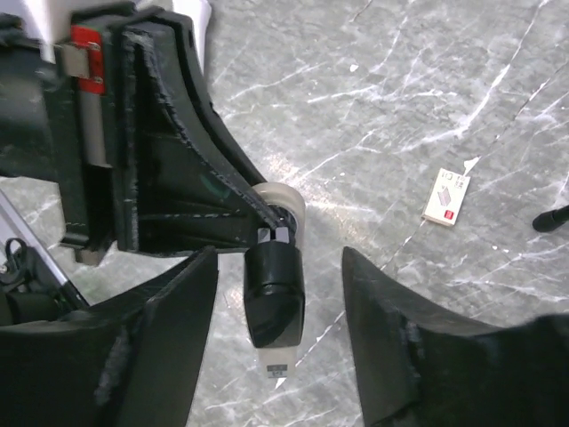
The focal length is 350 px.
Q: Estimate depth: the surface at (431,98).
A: ~397 millimetres
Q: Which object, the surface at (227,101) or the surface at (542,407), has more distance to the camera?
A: the surface at (227,101)
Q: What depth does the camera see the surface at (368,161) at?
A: ~395 millimetres
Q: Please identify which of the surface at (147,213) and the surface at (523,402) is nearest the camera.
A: the surface at (523,402)
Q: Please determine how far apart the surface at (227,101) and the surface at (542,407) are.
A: ~456 millimetres
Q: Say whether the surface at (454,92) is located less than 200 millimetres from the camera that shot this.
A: no
